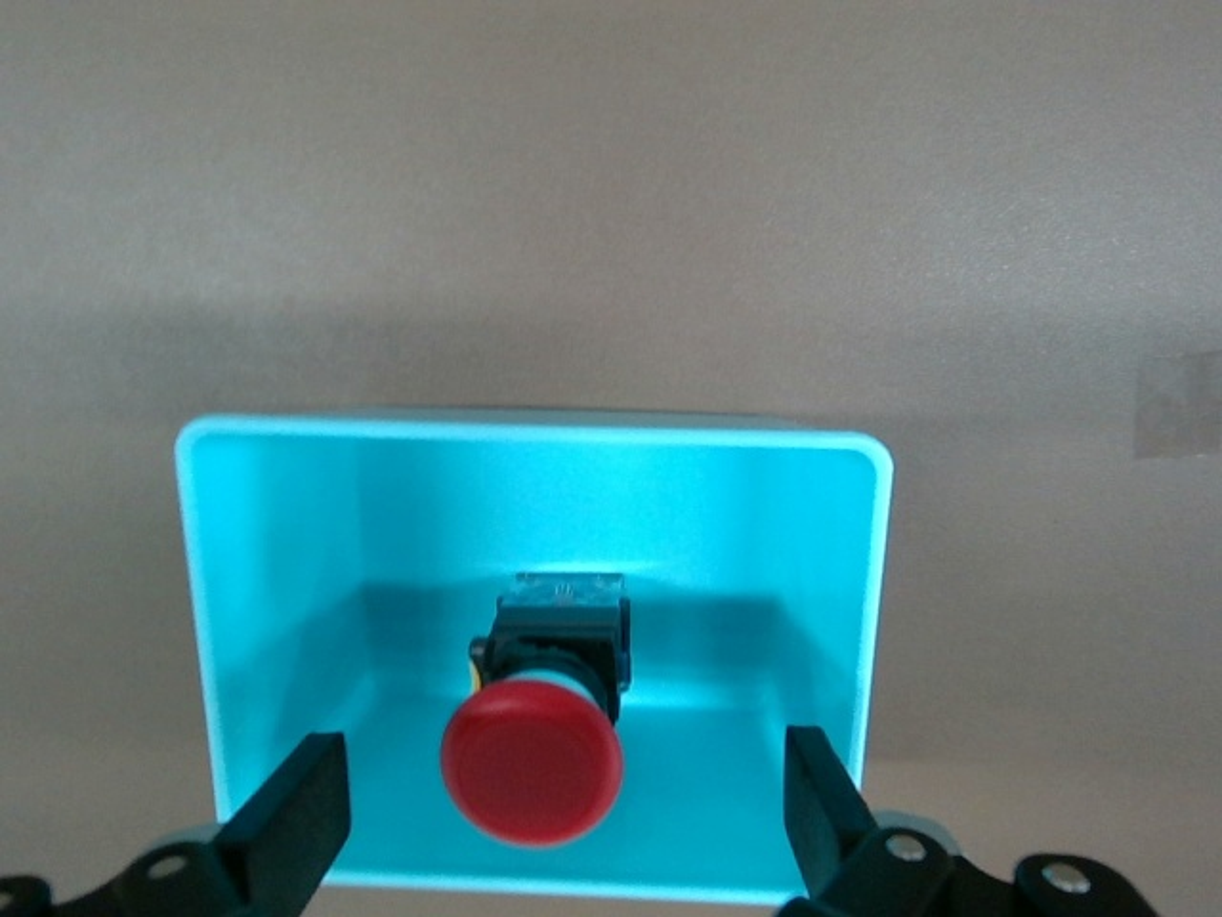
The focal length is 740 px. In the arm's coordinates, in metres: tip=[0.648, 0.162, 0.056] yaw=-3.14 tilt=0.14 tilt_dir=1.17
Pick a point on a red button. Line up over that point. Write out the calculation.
Red button: at (533, 761)
Going straight down, the gripper lands at: (570, 746)
Gap right in the image: about -0.006 m
Gap up in the image: about 0.004 m
Image right, in the arm's axes = (cos(yaw), sin(yaw)) = (cos(-3.14), sin(-3.14)) = (-1.000, -0.002)
Image up, in the arm's axes = (-sin(yaw), cos(yaw)) = (0.002, -1.000)
Move = gap right * image right + gap up * image up = -0.006 * (-1.000, -0.002) + 0.004 * (0.002, -1.000) = (0.006, -0.004) m
Target = tip + move = (0.648, 0.162) + (0.006, -0.004) = (0.654, 0.158) m
Distance to move = sqrt(0.006^2 + (-0.004)^2) = 0.007 m
Lined up already (within 0.02 m)? 0.007 < 0.02, so yes
